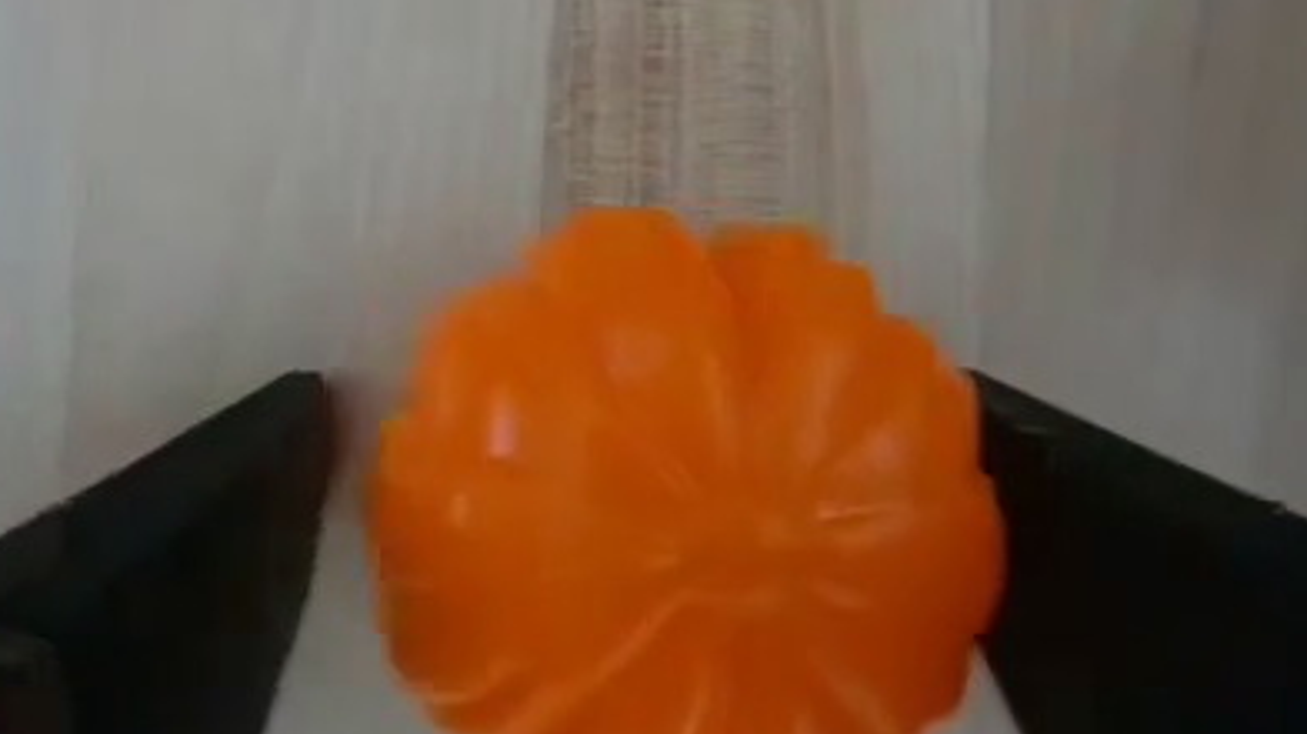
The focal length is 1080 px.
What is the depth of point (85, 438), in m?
0.10
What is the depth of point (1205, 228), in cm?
11.3
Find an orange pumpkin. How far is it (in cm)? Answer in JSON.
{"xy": [691, 555], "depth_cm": 7.3}
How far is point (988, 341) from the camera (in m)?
0.11
